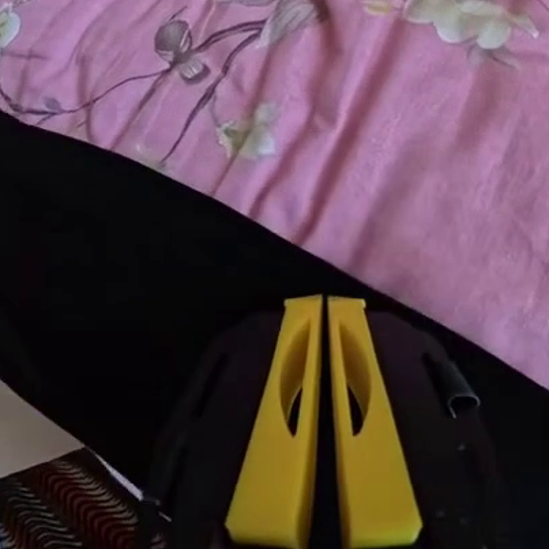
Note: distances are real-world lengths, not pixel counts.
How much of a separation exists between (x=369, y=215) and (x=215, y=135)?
10.0 centimetres

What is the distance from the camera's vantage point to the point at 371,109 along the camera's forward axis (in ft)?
0.60

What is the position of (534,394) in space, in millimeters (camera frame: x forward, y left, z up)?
(142, -117, -53)

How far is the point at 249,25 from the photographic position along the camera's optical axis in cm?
21.4

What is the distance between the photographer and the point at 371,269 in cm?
17.3

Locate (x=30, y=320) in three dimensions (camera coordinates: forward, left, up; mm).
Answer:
(233, 166, -28)

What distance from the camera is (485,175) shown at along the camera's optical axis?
16.1 cm

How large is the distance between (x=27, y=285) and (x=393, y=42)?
0.27 metres

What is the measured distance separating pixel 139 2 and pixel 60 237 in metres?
0.18

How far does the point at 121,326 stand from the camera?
0.689 feet

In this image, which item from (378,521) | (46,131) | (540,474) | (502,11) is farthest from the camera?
(46,131)

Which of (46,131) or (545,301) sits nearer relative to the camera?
(545,301)

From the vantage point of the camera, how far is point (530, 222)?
152mm

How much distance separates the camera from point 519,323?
0.15 m

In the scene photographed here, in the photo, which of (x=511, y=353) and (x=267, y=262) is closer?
(x=511, y=353)

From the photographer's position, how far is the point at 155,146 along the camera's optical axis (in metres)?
0.22

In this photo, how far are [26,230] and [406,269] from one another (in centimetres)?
25.0

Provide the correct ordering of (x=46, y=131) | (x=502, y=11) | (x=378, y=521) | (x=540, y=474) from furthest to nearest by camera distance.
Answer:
(x=46, y=131) > (x=502, y=11) > (x=540, y=474) > (x=378, y=521)

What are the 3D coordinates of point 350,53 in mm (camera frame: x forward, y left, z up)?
(190, -39, 122)

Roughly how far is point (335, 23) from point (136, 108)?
0.431 feet

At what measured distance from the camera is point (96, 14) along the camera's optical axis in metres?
0.26

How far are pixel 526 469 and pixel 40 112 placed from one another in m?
0.39

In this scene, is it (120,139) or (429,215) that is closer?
(429,215)
